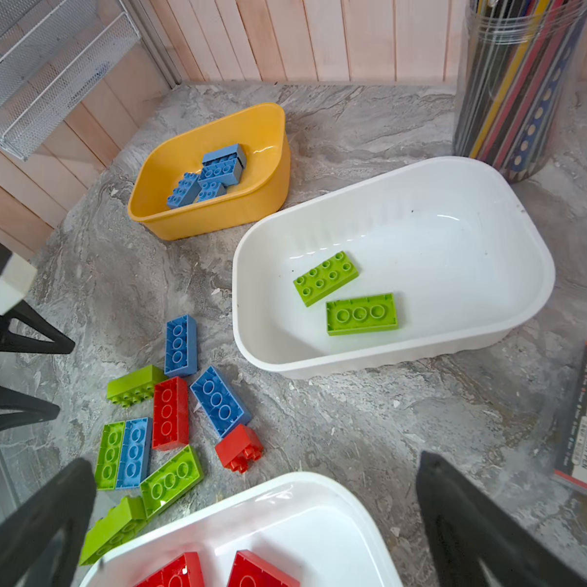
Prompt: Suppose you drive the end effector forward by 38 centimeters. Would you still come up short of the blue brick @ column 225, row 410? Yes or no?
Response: No

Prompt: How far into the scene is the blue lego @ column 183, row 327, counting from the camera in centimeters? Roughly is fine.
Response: The depth of the blue lego @ column 183, row 327 is 39 centimeters.

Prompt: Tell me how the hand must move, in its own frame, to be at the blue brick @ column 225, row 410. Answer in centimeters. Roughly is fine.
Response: The hand-frame displacement from the fingertips to the blue brick @ column 225, row 410 is 2 centimeters to the left, 16 centimeters down and 18 centimeters forward.

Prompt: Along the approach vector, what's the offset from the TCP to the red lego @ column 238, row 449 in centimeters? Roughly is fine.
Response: To be level with the red lego @ column 238, row 449, the gripper must still advance 13 centimeters.

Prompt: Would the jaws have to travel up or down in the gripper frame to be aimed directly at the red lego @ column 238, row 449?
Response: In the gripper's own frame, pointing straight at the red lego @ column 238, row 449 requires the gripper to move down.

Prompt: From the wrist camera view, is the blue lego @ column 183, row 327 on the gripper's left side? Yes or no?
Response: Yes

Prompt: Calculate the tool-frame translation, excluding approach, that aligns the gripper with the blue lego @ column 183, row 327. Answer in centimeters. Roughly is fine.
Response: In the gripper's frame, pointing the fingers straight at the blue lego @ column 183, row 327 calls for a shift of 8 centimeters to the left and 13 centimeters down.

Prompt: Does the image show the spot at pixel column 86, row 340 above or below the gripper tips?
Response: The spot at pixel column 86, row 340 appears above the gripper tips in the image.

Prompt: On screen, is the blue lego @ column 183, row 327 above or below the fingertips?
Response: In the picture, the blue lego @ column 183, row 327 is above the fingertips.

